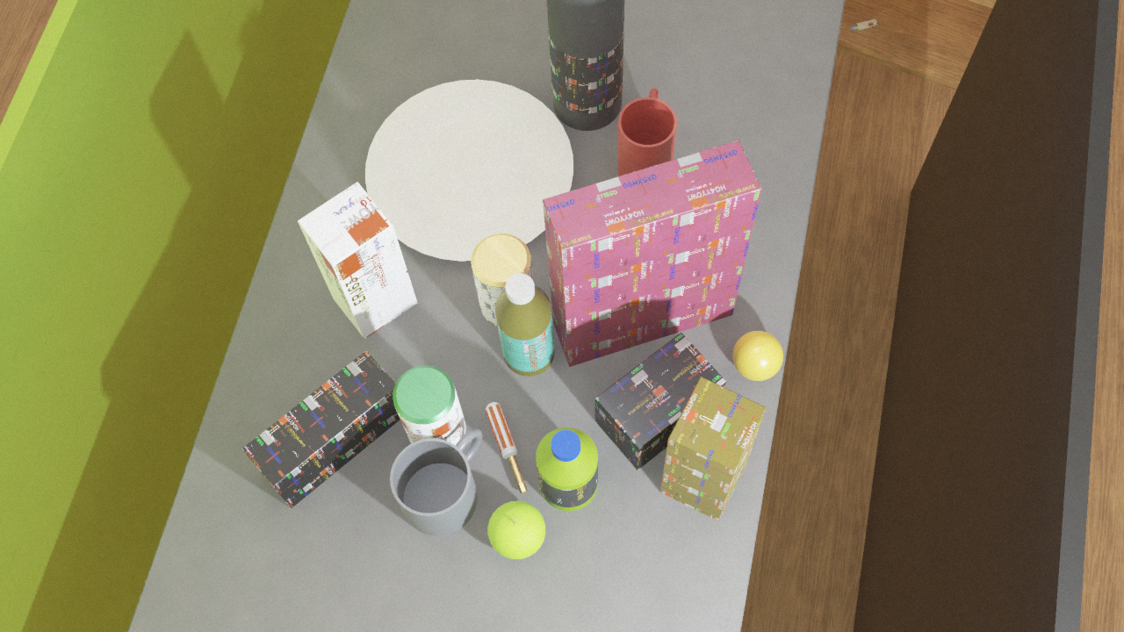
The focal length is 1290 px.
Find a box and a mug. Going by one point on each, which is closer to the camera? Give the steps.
Box: pixel (709, 448), depth ~ 124.6 cm
Mug: pixel (645, 130), depth ~ 157.1 cm
Depths: 124.6 < 157.1
Closer to the camera: box
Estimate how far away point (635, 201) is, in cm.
123.2
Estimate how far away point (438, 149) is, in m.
1.607
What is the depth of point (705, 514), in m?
1.412
